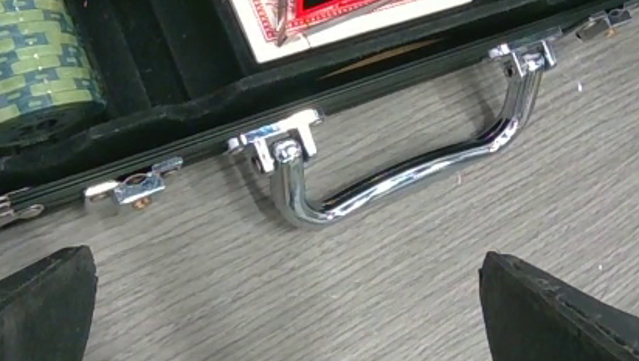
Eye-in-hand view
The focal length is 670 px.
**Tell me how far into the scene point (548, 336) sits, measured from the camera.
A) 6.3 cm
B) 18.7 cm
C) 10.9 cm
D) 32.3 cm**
C) 10.9 cm

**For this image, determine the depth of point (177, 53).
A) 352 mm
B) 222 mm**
B) 222 mm

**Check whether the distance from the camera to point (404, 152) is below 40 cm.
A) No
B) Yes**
B) Yes

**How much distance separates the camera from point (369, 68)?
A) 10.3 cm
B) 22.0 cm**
B) 22.0 cm

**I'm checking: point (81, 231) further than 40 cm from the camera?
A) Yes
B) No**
B) No

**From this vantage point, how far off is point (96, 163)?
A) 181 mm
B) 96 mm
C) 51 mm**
A) 181 mm

